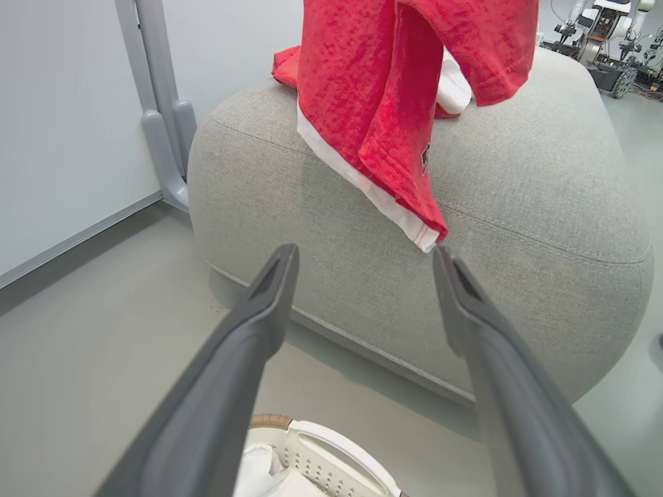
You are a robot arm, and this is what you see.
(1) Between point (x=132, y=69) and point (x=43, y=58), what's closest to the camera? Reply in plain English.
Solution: Point (x=43, y=58) is the nearer one.
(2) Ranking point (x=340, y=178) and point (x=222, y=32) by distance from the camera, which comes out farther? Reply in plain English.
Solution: Point (x=222, y=32) sits farther back.
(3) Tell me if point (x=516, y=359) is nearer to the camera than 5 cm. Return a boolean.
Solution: False
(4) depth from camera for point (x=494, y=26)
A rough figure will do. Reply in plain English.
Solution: It's roughly 18 cm from the lens.
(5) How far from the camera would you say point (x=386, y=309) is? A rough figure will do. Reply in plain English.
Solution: Estimated at 37 cm.
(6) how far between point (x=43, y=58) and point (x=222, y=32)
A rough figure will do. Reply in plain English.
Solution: The distance is about 34 cm.
